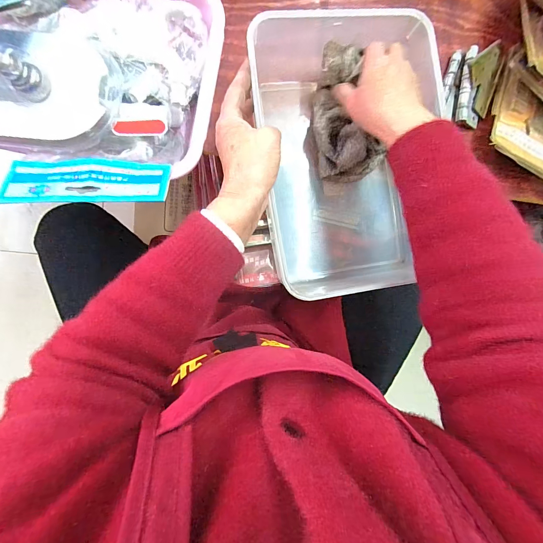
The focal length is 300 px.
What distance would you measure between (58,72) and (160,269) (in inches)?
9.50

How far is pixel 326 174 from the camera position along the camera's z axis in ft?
1.334

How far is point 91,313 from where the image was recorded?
0.824 ft

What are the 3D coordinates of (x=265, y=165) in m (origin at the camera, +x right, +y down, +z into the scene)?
(-0.006, -0.098, 0.282)

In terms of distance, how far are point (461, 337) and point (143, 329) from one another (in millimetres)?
259

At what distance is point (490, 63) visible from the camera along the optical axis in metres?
0.440

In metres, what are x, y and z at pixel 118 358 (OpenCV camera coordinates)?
(-0.121, 0.069, 0.240)

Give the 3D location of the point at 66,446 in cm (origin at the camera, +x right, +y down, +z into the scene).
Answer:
(-12.1, 10.3, 17.9)

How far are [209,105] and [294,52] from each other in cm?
19.1

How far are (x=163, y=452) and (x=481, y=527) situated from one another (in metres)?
0.167

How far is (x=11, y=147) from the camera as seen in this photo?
11.68 inches

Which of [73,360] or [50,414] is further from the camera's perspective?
[73,360]

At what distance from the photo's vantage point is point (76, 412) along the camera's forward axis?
0.202 metres

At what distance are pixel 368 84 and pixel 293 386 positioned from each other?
0.310m

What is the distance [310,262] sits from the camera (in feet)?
1.430

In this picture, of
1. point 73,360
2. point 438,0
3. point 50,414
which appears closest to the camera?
point 50,414

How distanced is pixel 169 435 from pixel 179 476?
1.09 inches

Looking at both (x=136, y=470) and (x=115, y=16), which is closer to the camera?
(x=136, y=470)

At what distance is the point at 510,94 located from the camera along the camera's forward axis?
44.1 cm

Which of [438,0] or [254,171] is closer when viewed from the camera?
[254,171]

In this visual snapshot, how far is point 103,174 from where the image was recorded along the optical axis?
27.2 centimetres

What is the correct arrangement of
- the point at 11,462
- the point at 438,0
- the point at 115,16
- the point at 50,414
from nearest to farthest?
the point at 11,462 → the point at 50,414 → the point at 115,16 → the point at 438,0

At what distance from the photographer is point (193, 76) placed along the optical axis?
0.334 metres
